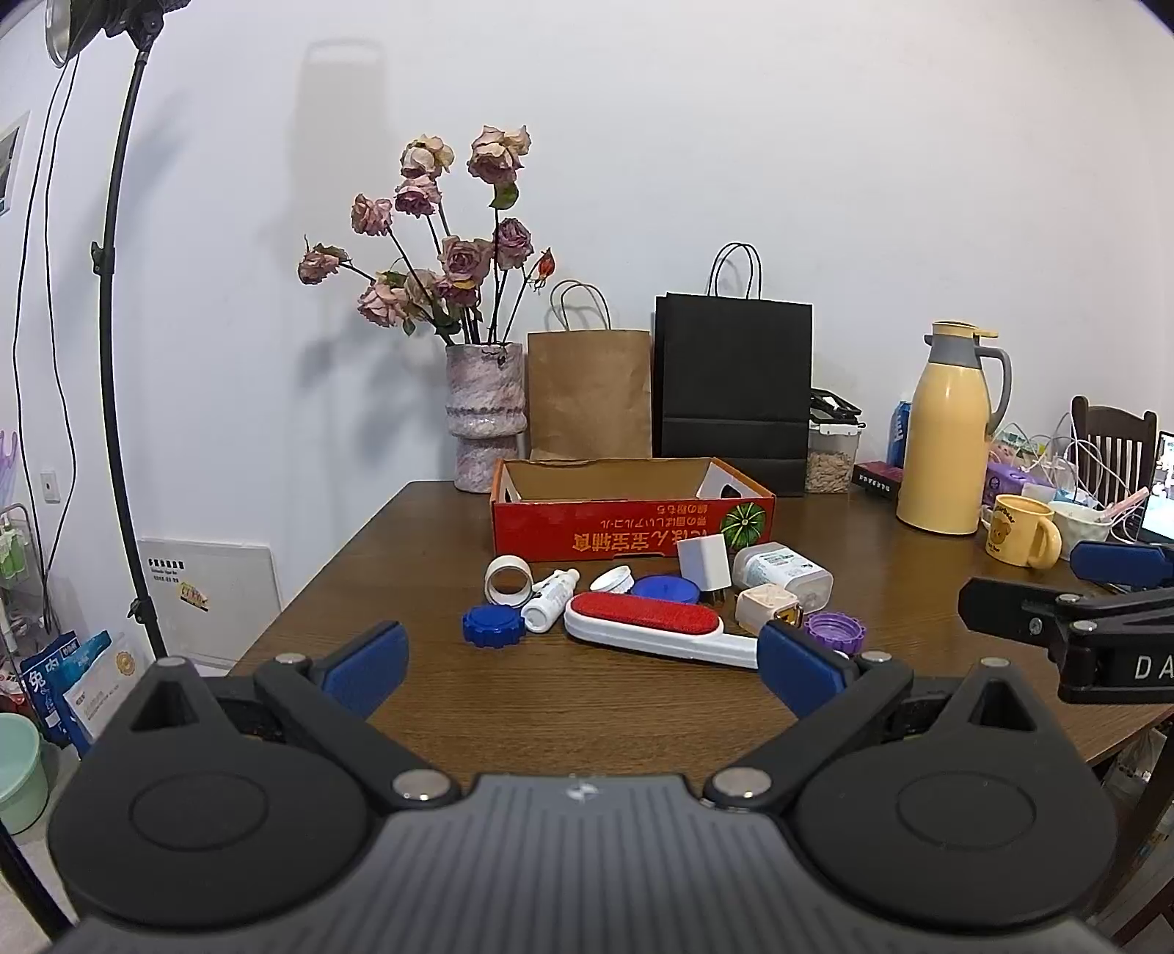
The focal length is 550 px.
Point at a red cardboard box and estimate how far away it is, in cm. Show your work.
Position in the image: (556, 511)
Opposite edges: (492, 511), (773, 508)
Size in pixels = √((773 - 492)² + (511 - 508)²) = 281 px
Actual size ≈ 32.6 cm
Distance from the camera = focal length · actual size / size in pixels = 550 · 32.6 / 281 = 63.8 cm
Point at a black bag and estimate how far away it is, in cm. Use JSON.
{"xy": [731, 362], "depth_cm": 84.3}
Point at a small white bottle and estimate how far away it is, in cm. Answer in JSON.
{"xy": [552, 594], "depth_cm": 47.2}
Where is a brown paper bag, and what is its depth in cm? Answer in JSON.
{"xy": [588, 382], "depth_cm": 89.2}
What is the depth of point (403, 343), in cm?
93.1
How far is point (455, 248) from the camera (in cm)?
68.5
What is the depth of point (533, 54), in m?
0.786
